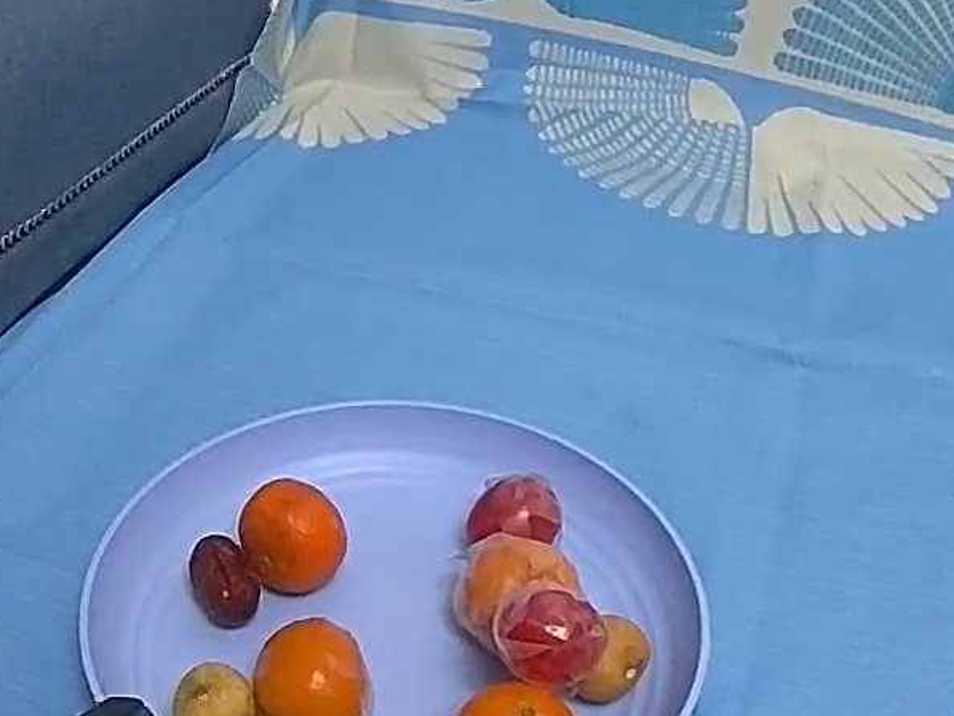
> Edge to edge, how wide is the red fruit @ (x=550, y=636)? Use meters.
0.031
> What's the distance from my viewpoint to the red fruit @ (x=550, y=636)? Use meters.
0.335
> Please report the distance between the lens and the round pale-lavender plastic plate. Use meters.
0.440
